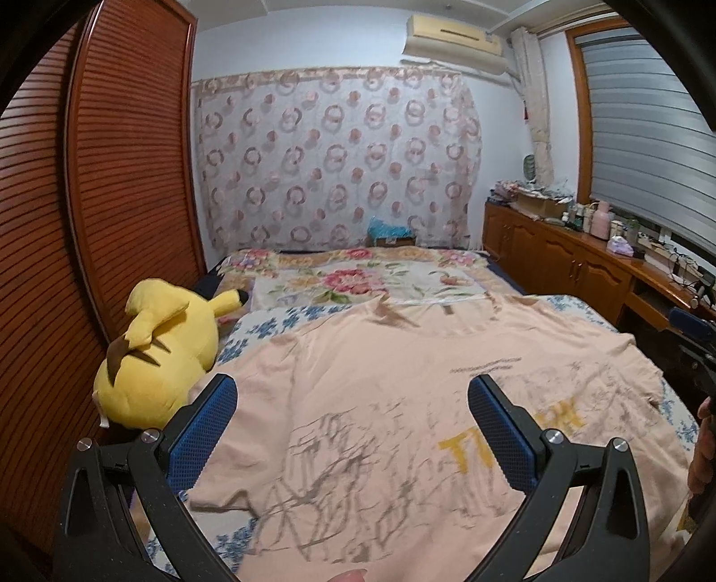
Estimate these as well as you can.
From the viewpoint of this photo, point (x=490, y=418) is 8 cm away.
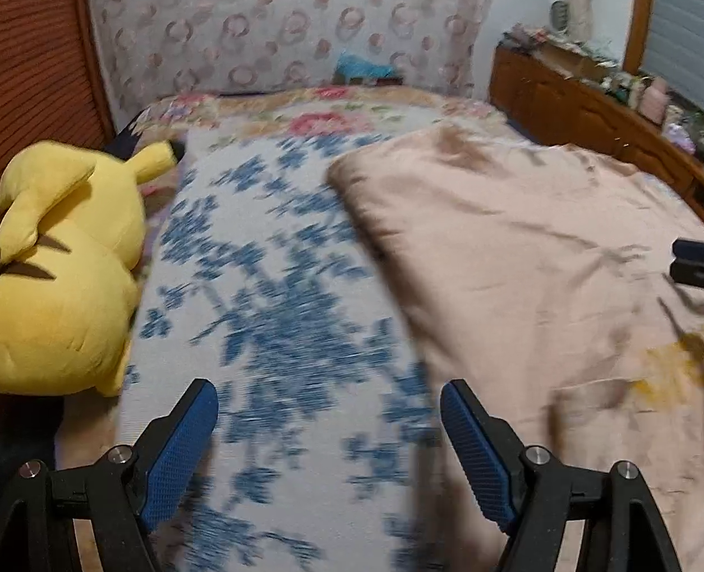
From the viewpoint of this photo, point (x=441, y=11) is 147 cm away.
